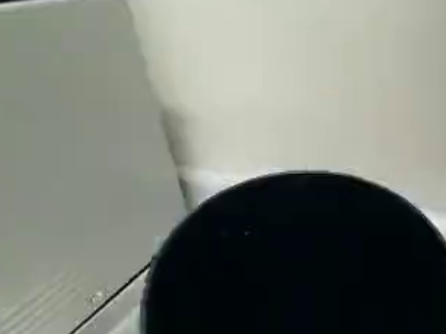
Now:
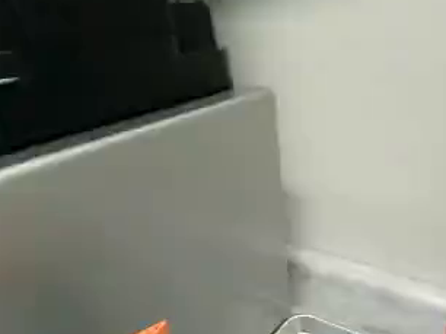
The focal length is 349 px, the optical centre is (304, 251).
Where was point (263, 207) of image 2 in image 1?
[134, 113]
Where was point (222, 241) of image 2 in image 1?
[89, 138]
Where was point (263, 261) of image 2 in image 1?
[145, 169]
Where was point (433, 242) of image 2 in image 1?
[303, 145]
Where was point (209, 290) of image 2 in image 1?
[82, 186]
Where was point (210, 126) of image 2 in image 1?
[52, 18]
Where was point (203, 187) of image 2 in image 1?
[54, 78]
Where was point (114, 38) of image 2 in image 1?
out of view
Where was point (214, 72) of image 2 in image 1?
out of view
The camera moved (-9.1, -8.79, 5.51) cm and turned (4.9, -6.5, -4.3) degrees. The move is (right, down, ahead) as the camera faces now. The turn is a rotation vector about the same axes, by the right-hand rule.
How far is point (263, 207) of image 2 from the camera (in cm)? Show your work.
Match in image 1: (134, 113)
Lens distortion: small
Corrected for the turn = (134, 113) rotated by (-4.9, 6.5, 4.3) degrees = (194, 142)
Parallax in x = 194 − 263 = -69 px
Pixels from centre = 194 − 304 = -110 px
Depth = (focal length × move right − pixels from centre × move ahead) ÷ parallax = (349 × (-9.1) − (-110) × 5.51) ÷ (-69) = (-3175.9 − (-606.1)) ÷ (-69) = -2569.8 ÷ (-69) = 37.2 cm
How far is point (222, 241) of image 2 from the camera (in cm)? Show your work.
Match in image 1: (89, 138)
Lens distortion: small
Corrected for the turn = (89, 138) rotated by (-4.9, 6.5, 4.3) degrees = (152, 163)
Parallax in y = 163 − 241 = -78 px
Pixels from centre = 163 − 251 = -88 px
Depth = (focal length × move down − pixels from centre × move ahead) ÷ parallax = (349 × (-8.79) − (-88) × 5.51) ÷ (-78) = (-3067.71 − (-484.88)) ÷ (-78) = -2582.83 ÷ (-78) = 33.1 cm
